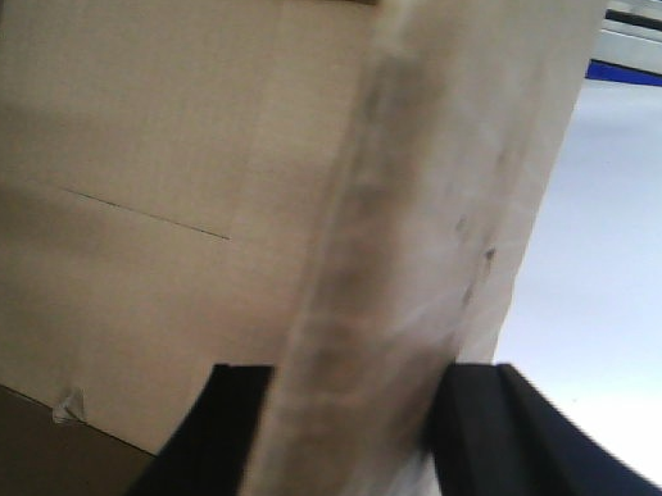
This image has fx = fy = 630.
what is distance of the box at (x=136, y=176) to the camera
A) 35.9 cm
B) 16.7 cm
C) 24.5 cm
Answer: A
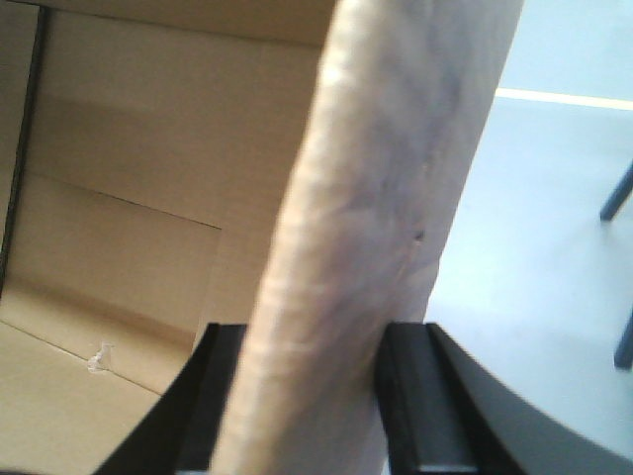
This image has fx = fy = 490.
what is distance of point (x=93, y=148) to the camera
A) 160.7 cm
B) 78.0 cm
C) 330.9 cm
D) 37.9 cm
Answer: D
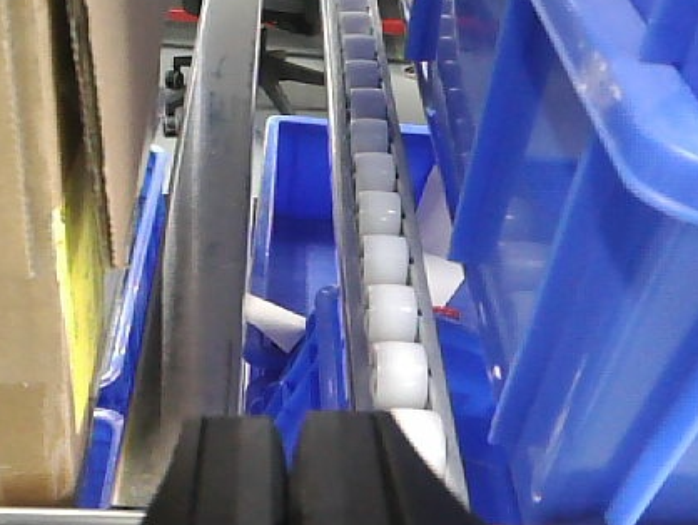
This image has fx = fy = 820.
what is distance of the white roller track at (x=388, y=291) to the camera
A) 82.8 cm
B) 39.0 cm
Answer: B
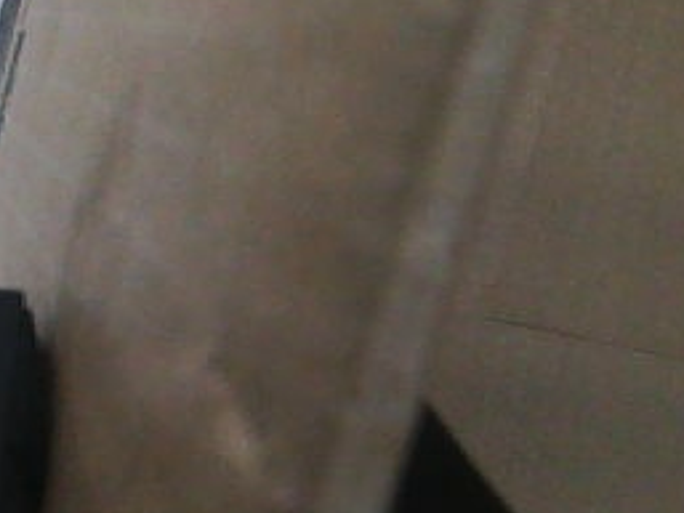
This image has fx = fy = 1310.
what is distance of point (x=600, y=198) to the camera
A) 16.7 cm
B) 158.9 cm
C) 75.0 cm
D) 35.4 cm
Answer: D
